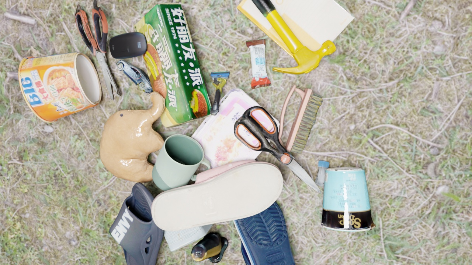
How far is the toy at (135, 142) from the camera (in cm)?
73.6
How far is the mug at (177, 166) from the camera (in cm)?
71.1
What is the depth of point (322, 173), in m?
0.73
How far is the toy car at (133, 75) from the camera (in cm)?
76.4
